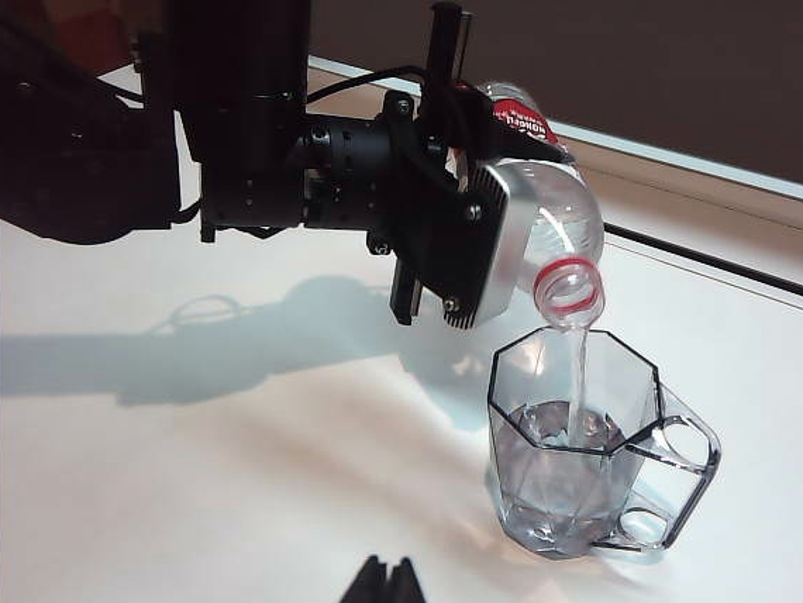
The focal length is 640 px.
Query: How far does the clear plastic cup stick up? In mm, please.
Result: roughly 101 millimeters
